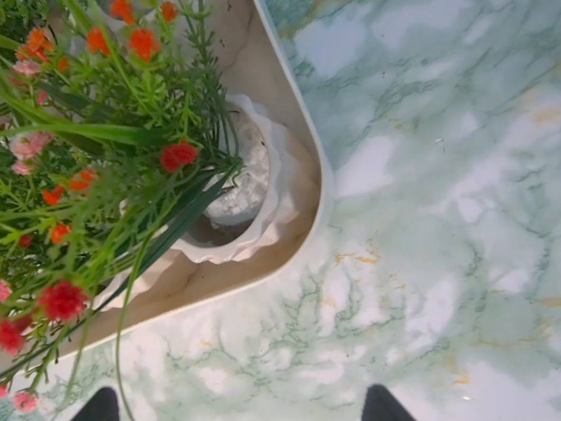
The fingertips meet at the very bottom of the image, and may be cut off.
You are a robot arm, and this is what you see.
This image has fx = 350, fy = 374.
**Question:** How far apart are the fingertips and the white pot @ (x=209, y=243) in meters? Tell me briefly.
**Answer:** I estimate 0.100 m.

